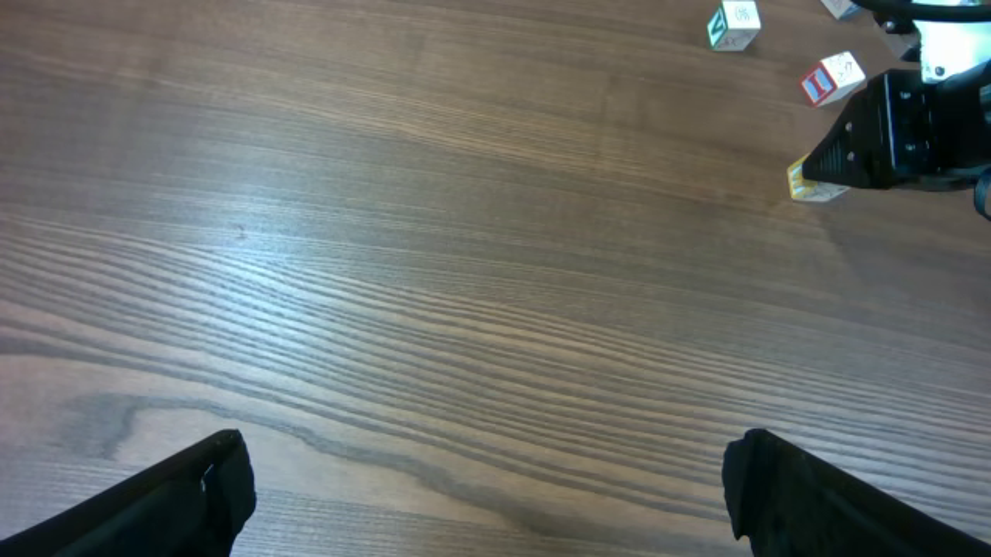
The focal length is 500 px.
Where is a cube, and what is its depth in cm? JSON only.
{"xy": [734, 23], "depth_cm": 42.8}
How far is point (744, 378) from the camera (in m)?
0.377
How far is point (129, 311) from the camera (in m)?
0.351
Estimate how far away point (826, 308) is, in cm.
39.8
